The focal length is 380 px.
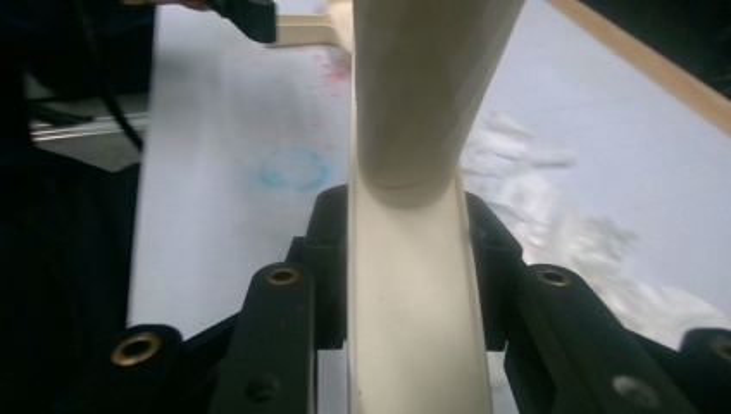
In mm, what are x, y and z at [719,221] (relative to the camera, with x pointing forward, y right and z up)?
(271, 259, -10)

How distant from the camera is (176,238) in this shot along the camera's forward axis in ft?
0.766

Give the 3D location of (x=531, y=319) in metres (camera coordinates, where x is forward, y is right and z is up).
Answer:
(0.066, 0.030, -0.020)

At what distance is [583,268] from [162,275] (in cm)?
25.8

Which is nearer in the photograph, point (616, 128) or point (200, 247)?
point (200, 247)

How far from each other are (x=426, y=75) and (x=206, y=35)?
40.1 centimetres

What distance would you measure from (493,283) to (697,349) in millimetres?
34

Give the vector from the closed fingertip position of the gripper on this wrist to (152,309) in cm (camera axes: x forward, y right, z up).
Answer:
(9.1, -12.5, -4.7)

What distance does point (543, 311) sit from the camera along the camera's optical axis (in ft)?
0.210

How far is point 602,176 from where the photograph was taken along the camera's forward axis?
29.3 centimetres

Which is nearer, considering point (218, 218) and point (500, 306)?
point (500, 306)

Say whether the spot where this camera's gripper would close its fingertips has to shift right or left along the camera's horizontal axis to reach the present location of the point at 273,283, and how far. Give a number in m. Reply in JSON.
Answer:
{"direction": "left", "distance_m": 0.026}

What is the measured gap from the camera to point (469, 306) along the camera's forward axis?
0.251 ft

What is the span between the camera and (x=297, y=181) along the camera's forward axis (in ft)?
0.882

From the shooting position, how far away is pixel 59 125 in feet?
4.094

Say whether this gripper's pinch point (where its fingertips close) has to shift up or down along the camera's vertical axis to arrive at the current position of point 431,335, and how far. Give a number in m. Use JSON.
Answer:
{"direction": "down", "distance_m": 0.017}

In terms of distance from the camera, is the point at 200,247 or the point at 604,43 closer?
the point at 200,247

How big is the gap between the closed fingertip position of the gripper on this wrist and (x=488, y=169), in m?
0.201

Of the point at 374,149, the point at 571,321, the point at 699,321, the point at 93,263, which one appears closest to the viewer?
the point at 571,321

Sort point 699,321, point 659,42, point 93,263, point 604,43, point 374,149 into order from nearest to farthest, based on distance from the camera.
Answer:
1. point 374,149
2. point 699,321
3. point 93,263
4. point 604,43
5. point 659,42

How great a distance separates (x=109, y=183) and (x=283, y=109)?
171 mm

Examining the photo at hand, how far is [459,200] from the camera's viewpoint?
93mm

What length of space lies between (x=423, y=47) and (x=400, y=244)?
0.139 ft

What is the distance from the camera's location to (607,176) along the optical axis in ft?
0.961

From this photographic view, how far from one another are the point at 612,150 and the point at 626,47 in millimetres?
251

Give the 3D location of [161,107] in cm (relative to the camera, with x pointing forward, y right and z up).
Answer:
(31.3, -17.1, 8.5)

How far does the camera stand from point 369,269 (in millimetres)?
82
